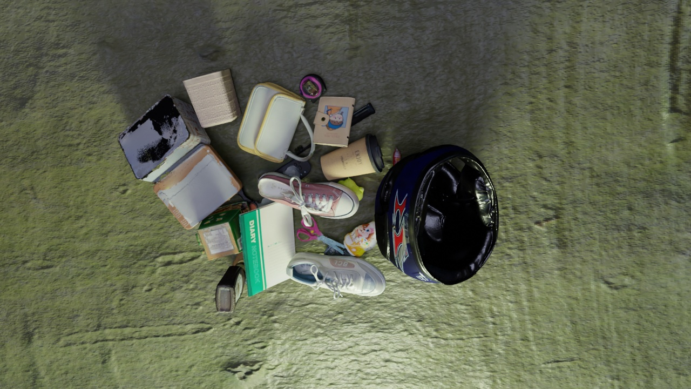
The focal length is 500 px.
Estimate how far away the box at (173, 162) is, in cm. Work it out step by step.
Opposite edges: (143, 115), (218, 208)
Actual span ≈ 27.3 cm
Span in the image = √((218 - 143)² + (208 - 115)²) = 119 px
Distance = focal length × actual span / span in the image = 500 × 27.3 / 119 = 114.7 cm
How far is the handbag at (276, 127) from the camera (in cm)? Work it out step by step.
Opposite edges: (274, 83), (274, 162)
Actual span ≈ 18.0 cm
Span in the image = 162 - 83 = 79 px
Distance = focal length × actual span / span in the image = 500 × 18.0 / 79 = 113.9 cm
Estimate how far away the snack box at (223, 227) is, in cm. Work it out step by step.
Opposite edges: (223, 206), (223, 257)
Actual span ≈ 11.9 cm
Span in the image = 257 - 206 = 51 px
Distance = focal length × actual span / span in the image = 500 × 11.9 / 51 = 116.7 cm
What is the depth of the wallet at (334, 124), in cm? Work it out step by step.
Opposite edges: (334, 96), (334, 146)
Actual span ≈ 11.2 cm
Span in the image = 146 - 96 = 50 px
Distance = focal length × actual span / span in the image = 500 × 11.2 / 50 = 112.0 cm
